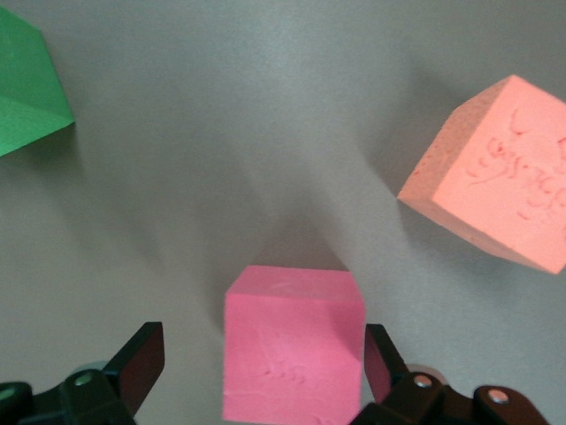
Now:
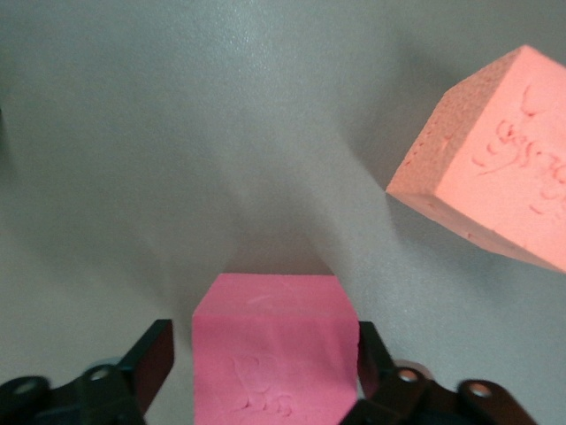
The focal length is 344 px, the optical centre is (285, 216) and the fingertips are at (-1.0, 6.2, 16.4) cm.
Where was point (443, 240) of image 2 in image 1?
[450, 243]
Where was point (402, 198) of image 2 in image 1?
[411, 204]
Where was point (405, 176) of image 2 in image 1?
[413, 184]
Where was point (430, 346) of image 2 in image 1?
[436, 340]
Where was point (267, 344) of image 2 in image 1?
[287, 321]
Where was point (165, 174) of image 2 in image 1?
[205, 178]
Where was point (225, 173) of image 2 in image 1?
[256, 179]
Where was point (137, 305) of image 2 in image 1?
[177, 289]
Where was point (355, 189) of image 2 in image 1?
[370, 195]
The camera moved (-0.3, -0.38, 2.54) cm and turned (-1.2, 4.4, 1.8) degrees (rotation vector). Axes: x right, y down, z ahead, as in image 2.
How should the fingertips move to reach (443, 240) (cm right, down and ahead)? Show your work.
Same point in image 1: (450, 243)
Lens distortion: small
Corrected for the turn = (450, 243) rotated by (1.2, -4.4, -1.8) degrees = (419, 230)
Parallax in x = 419 - 443 = -24 px
Pixels from centre = 419 - 285 = 134 px
Depth = (focal length * move right - pixels from centre * move ahead) / parallax = (344 * (-0.3) - 134 * 2.54) / (-24) = (-103.2 - 340.36) / (-24) = -443.56 / (-24) = 18.5 cm
Right of the camera = (x - centre x) * depth / focal length = (443 - 285) * 18.5 / 344 = 8.5 cm
Down from the camera = (y - centre y) * depth / focal length = (240 - 216) * 18.5 / 344 = 1.3 cm
From the fingertips = (right, down, depth) - fingertips = (8.5, 1.3, 18.5) - (-1.0, 6.2, 16.4) = (9.5, -4.9, 2.1) cm
Between the fingers? no
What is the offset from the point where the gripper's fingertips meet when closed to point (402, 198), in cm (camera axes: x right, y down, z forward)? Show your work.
Same point in image 1: (411, 204)
Lens distortion: small
Corrected for the turn = (411, 204) rotated by (1.2, -4.4, -1.8) degrees = (381, 194)
Parallax in x = 381 - 402 = -21 px
Pixels from centre = 381 - 285 = 96 px
Depth = (focal length * move right - pixels from centre * move ahead) / parallax = (344 * (-0.3) - 96 * 2.54) / (-21) = (-103.2 - 243.84) / (-21) = -347.04 / (-21) = 16.5 cm
Right of the camera = (x - centre x) * depth / focal length = (402 - 285) * 16.5 / 344 = 5.6 cm
Down from the camera = (y - centre y) * depth / focal length = (198 - 216) * 16.5 / 344 = -0.9 cm
From the fingertips = (right, down, depth) - fingertips = (5.6, -0.9, 16.5) - (-1.0, 6.2, 16.4) = (6.6, -7.1, 0.1) cm
Between the fingers? no
